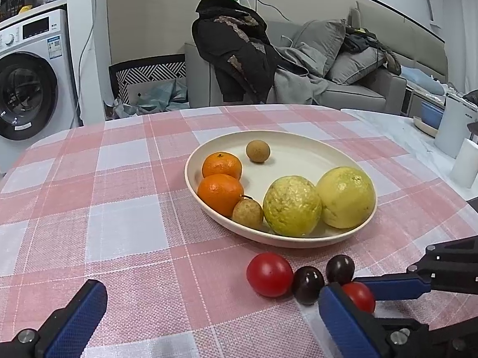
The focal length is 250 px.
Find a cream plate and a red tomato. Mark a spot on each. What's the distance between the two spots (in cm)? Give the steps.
Cream plate: at (307, 157), depth ≈ 30.1 cm
Red tomato: at (270, 274), depth ≈ 15.0 cm
Gap across the image ≈ 13.4 cm
Depth gap = 30.1 − 15.0 = 15.1 cm
Distance = √(gap across the image² + depth gap²) = √(13.4² + 15.1²) = 20.2 cm
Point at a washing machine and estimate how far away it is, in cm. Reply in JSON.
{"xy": [20, 66], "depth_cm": 83.0}
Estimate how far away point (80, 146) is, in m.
0.343
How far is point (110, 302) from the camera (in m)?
0.155
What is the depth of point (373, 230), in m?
0.212
